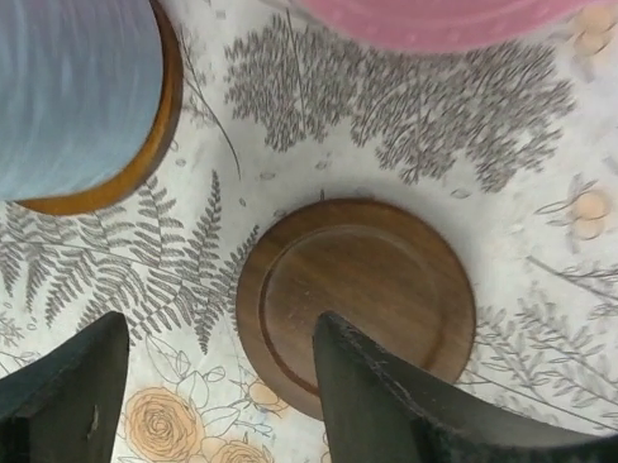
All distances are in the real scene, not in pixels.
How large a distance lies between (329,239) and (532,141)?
7.6 cm

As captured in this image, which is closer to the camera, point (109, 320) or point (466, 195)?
point (109, 320)

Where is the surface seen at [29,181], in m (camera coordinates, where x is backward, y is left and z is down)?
(-0.165, 0.090, -0.016)

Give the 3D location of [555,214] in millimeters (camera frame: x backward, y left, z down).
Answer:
(-201, -82, -5)

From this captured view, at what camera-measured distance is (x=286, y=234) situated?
0.214m

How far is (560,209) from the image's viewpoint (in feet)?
0.657

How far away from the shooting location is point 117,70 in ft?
0.567

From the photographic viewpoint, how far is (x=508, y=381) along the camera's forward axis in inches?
8.30

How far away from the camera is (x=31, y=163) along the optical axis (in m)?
0.157

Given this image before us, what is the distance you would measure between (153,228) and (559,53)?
0.527 ft

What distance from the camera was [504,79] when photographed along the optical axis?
7.80 inches

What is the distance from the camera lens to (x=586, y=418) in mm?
207

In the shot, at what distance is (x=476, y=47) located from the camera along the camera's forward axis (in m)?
0.176

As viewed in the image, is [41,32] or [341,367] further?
[41,32]

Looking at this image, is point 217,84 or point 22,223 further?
point 22,223

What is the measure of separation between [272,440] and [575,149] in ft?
0.521

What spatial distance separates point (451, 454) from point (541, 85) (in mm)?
163

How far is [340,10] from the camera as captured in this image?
0.186 meters

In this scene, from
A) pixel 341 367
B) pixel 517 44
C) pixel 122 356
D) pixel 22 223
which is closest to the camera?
pixel 341 367

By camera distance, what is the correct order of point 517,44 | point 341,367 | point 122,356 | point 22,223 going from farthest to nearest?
point 22,223
point 517,44
point 122,356
point 341,367

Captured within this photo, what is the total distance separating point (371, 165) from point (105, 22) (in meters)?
0.104

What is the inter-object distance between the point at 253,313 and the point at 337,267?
0.038 meters

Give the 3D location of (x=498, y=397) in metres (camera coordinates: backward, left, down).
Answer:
(-0.212, -0.069, 0.062)
